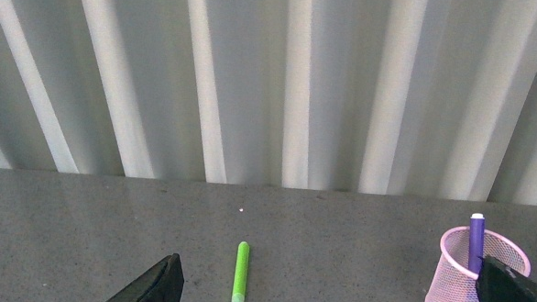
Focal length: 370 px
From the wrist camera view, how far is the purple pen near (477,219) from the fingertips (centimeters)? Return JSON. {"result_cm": 36.8}
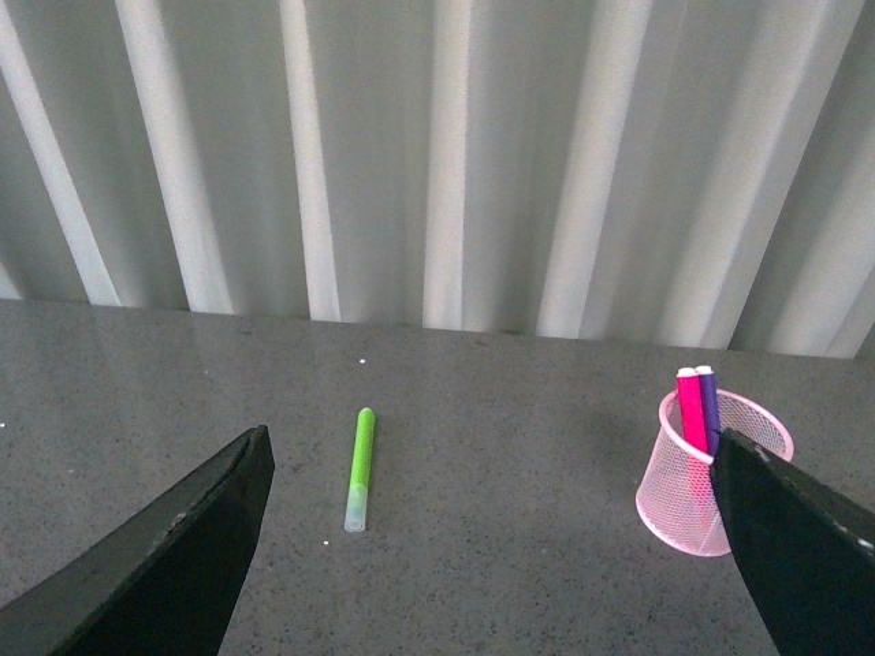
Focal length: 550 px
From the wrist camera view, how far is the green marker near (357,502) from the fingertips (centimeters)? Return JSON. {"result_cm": 35.5}
